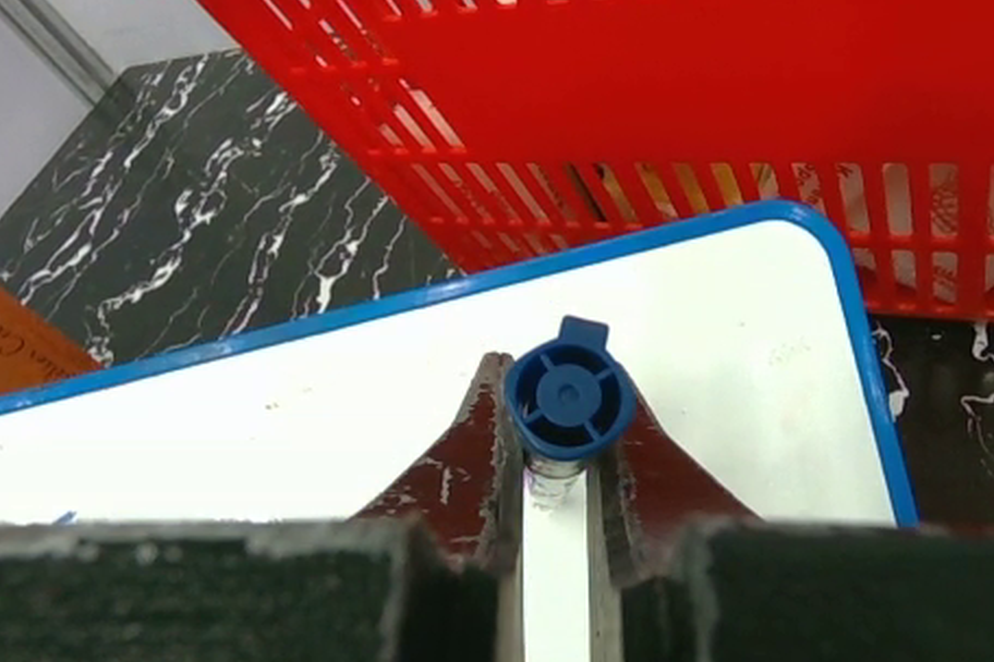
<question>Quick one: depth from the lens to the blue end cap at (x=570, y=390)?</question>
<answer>~4 in.</answer>
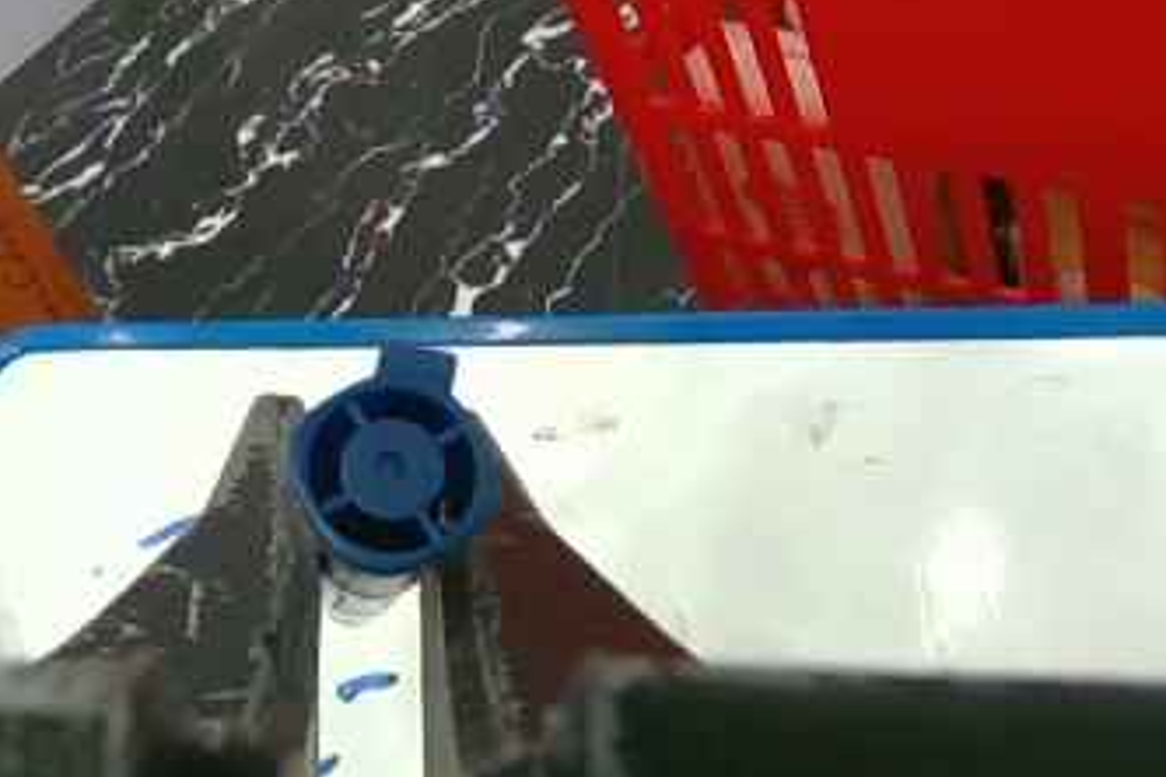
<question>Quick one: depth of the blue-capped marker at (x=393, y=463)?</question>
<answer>~4 in.</answer>
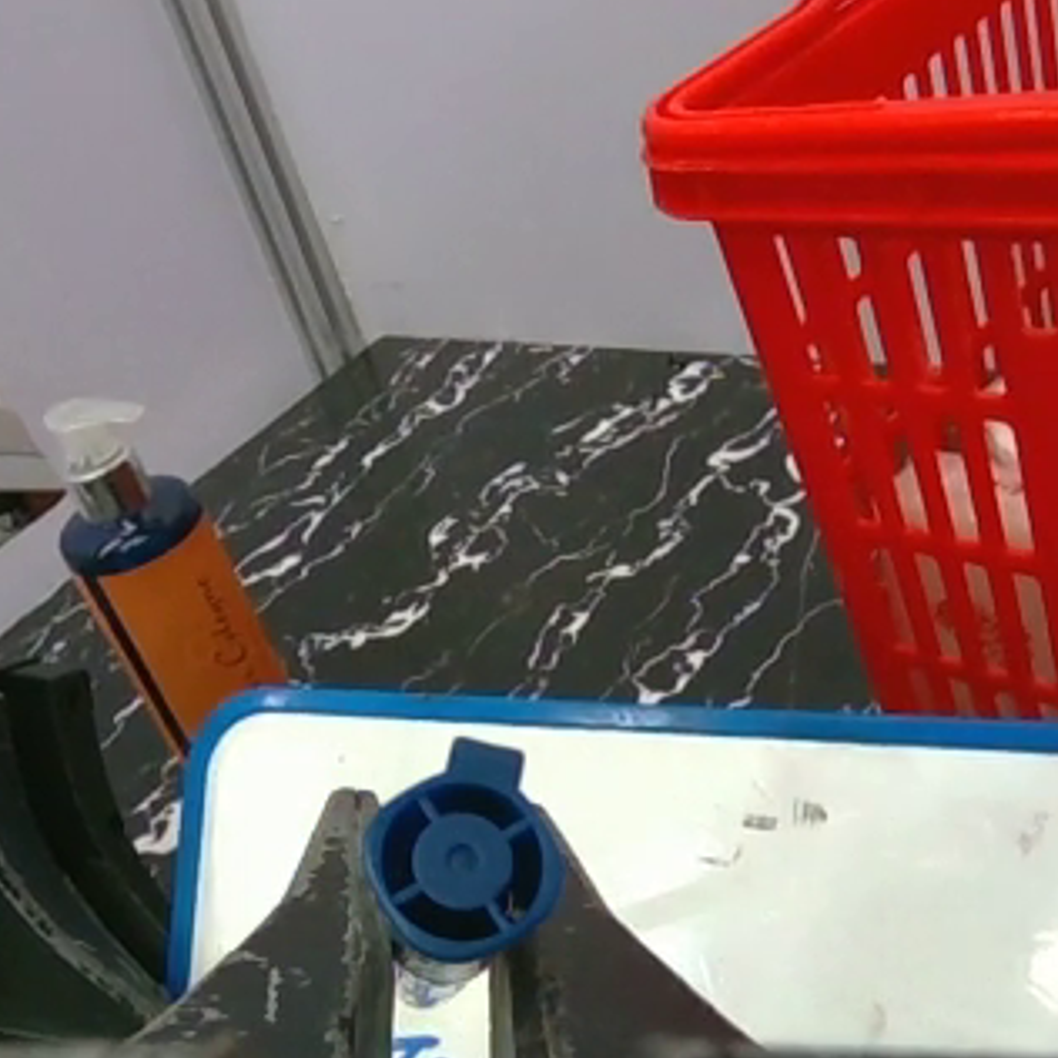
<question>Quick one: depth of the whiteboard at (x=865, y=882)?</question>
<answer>~10 in.</answer>
